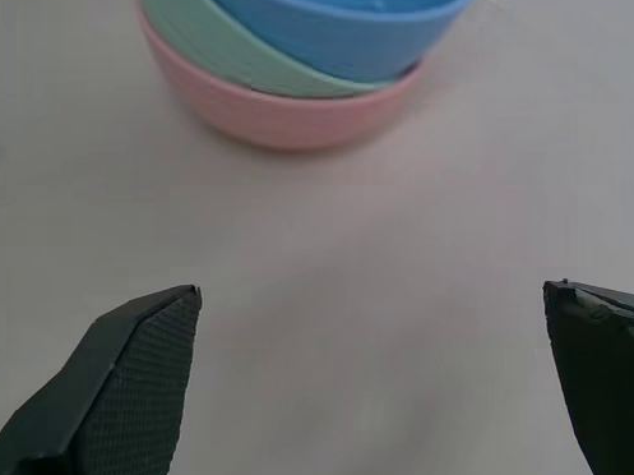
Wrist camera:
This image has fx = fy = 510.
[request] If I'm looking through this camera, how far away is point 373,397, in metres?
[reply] approx. 0.185m
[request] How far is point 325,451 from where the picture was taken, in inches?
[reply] approx. 6.6in
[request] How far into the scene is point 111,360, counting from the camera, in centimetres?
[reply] approx. 6.7cm
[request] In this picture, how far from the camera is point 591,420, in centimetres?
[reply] approx. 8.0cm
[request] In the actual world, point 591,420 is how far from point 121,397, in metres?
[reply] approx. 0.073m
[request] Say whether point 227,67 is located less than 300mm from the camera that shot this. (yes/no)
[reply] yes
